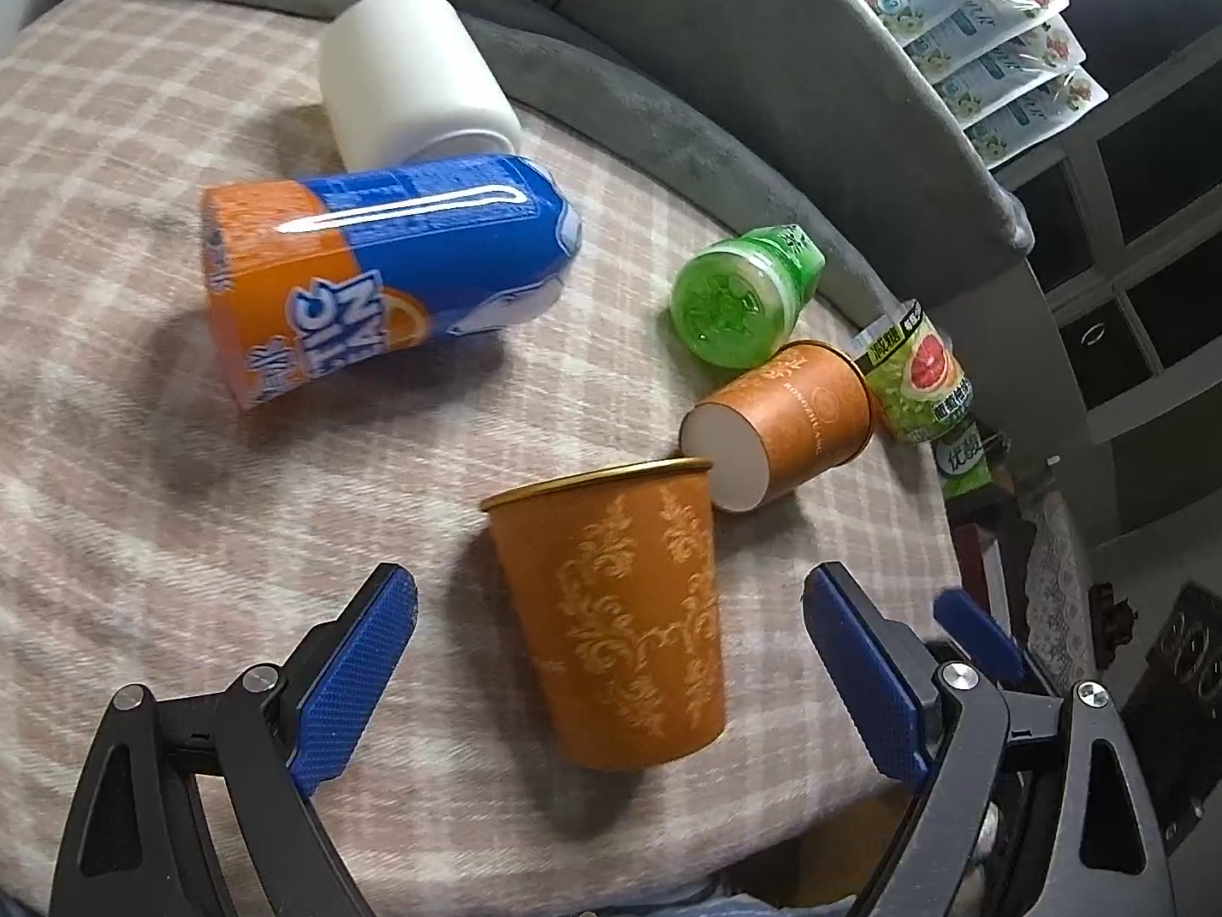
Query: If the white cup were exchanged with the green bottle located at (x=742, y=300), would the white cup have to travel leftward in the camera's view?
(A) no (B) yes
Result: (A)
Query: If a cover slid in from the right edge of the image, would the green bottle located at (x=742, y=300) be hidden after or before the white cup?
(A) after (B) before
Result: (B)
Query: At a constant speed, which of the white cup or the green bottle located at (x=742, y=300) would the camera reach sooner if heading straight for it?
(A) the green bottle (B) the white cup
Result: (B)
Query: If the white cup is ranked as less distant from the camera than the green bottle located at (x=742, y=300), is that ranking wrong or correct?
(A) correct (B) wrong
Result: (A)
